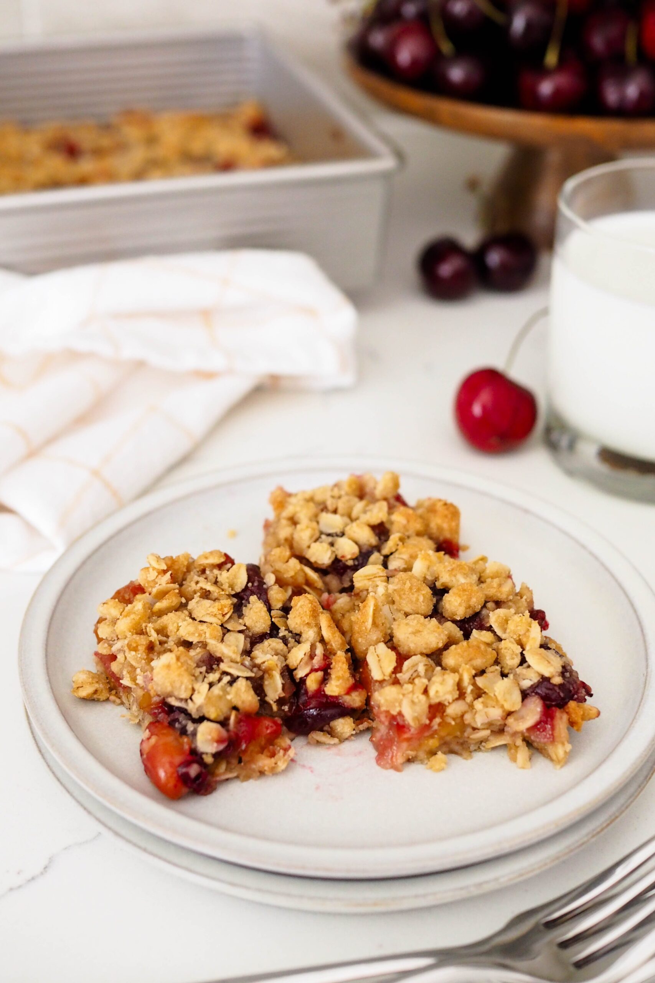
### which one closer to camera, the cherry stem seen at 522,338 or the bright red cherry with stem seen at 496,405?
The bright red cherry with stem.

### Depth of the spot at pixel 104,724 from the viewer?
~36.9 centimeters.

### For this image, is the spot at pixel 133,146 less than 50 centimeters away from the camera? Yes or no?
No.

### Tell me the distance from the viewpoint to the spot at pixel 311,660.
~36.9 centimeters.

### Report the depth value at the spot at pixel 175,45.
~62.7 centimeters.

